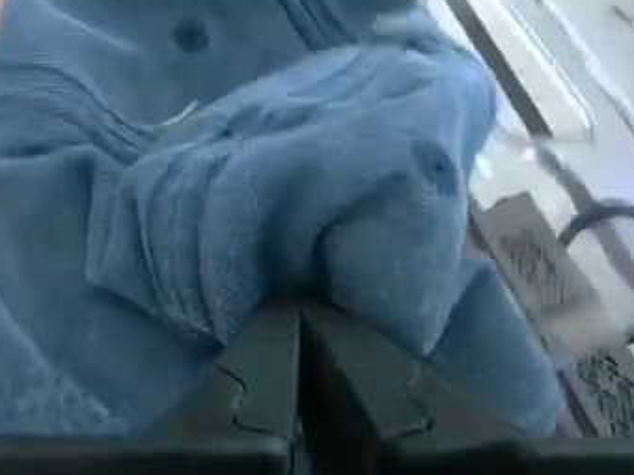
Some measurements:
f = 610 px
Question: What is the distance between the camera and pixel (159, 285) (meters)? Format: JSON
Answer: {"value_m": 0.106}

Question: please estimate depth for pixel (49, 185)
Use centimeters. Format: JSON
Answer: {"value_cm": 11.7}

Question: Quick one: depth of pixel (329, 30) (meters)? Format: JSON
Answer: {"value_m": 0.132}

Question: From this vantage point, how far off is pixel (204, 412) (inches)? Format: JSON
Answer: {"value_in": 2.5}

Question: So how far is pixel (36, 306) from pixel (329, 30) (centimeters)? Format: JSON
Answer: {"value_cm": 8.5}

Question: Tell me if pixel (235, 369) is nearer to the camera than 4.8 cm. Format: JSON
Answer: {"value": false}

